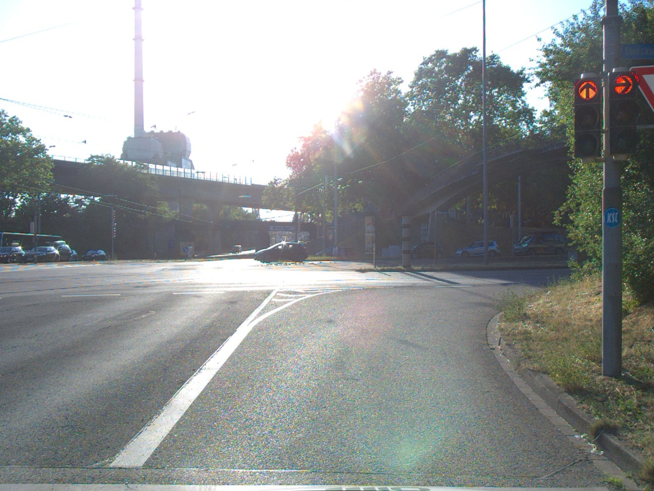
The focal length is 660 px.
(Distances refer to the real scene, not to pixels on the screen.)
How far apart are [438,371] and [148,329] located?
5.51 m

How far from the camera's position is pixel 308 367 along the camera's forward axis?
8089mm

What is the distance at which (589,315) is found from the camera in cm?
1084

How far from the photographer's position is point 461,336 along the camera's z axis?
10.8 m

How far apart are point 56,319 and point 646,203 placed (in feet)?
35.2

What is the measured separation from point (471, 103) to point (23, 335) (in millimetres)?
69467

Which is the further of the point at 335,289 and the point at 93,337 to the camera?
the point at 335,289

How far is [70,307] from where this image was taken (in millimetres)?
15075

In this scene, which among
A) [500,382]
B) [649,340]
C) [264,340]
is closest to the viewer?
[500,382]

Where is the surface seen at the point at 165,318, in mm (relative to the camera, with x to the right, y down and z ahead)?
(-3200, 1366, 13163)

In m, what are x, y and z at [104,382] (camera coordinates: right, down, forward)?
(-2.41, 1.41, 7.20)

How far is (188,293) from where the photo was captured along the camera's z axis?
1909 cm

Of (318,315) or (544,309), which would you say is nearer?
(544,309)

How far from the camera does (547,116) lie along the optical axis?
256ft

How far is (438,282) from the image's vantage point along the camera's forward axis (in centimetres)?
2361

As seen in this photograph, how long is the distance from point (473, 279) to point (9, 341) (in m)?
18.7

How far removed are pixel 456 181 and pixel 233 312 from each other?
4473cm

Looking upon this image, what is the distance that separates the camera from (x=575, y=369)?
652 cm

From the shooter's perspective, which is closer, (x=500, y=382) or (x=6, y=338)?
(x=500, y=382)

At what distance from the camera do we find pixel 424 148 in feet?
253

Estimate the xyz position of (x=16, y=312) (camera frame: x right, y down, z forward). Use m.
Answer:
(-6.58, 1.35, 14.15)

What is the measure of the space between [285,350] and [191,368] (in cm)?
160

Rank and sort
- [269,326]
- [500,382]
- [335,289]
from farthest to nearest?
[335,289] → [269,326] → [500,382]
